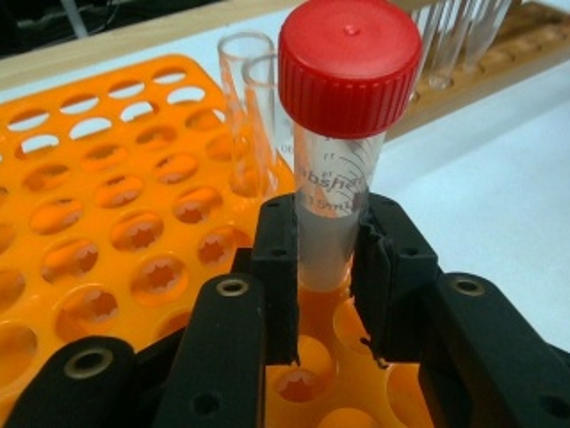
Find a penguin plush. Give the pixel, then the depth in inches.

This photo doesn't show any penguin plush.

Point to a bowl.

I can't find the bowl in this picture.

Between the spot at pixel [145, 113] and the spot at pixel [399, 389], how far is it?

6 inches

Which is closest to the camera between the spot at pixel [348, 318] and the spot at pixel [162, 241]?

the spot at pixel [348, 318]

